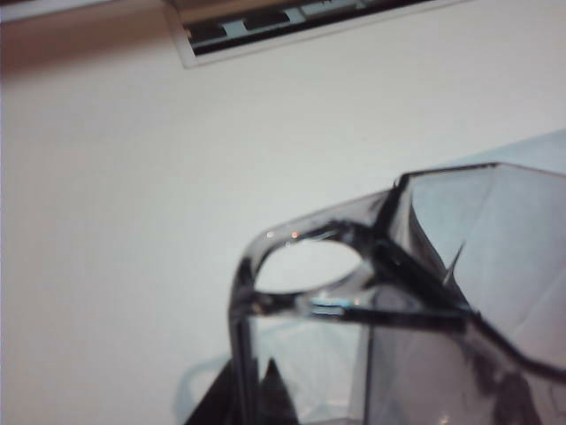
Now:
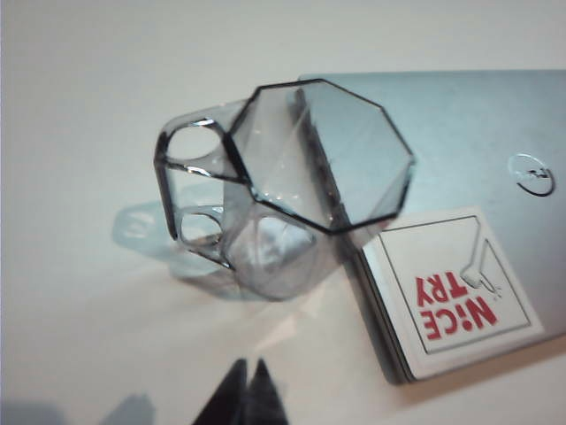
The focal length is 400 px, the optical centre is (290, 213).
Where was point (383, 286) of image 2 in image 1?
out of view
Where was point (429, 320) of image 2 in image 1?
out of view
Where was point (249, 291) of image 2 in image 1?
out of view
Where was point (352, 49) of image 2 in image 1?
[445, 126]
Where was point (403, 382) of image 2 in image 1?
out of view
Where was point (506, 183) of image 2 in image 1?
out of view
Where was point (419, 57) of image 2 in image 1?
[527, 117]
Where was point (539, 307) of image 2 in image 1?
out of view
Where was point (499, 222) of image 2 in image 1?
out of view
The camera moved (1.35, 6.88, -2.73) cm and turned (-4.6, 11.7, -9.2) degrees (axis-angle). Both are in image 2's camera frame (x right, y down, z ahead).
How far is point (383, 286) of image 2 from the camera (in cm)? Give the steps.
In image 1: out of view, so can't triangulate
Depth: about 23.4 cm
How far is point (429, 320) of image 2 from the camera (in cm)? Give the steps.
In image 1: out of view, so can't triangulate
Depth: about 23.0 cm
